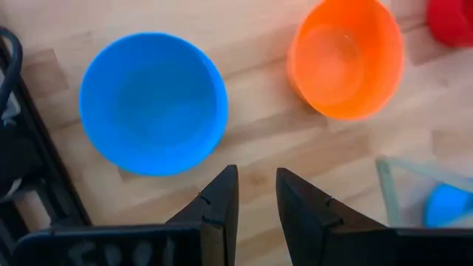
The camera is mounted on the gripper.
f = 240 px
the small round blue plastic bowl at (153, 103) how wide 11.7 cm
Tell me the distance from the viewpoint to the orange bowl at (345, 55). 27.1 cm
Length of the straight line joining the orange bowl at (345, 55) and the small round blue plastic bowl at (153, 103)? 21.8 cm
